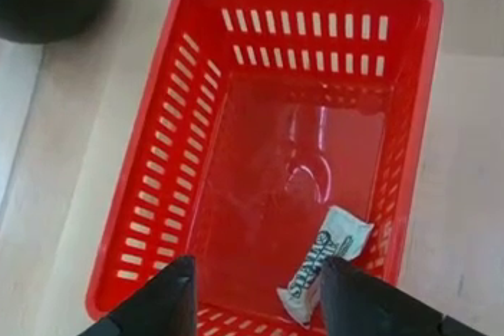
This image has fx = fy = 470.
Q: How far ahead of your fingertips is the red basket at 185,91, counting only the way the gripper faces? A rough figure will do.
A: 5 in in the pointing direction.
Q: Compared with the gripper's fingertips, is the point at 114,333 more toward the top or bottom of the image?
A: The point at 114,333 is closer to the bottom edge than the gripper's fingertips.
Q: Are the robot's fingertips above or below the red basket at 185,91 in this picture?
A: In the picture, the robot's fingertips are below the red basket at 185,91.
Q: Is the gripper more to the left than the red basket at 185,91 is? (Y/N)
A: N
